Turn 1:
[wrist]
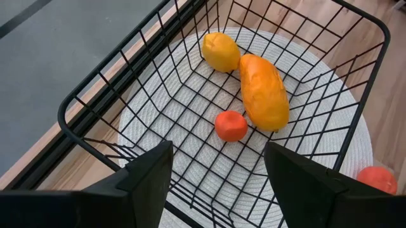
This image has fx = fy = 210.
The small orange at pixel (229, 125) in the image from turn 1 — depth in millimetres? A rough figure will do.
Approx. 264 mm
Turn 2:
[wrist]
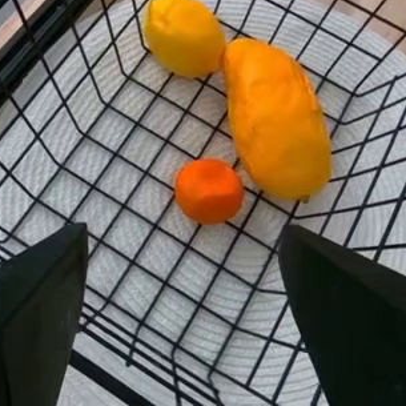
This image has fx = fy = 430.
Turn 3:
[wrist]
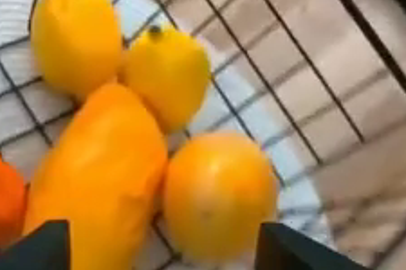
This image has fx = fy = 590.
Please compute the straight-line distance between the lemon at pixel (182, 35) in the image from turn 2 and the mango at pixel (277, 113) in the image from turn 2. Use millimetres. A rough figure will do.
Approx. 89 mm
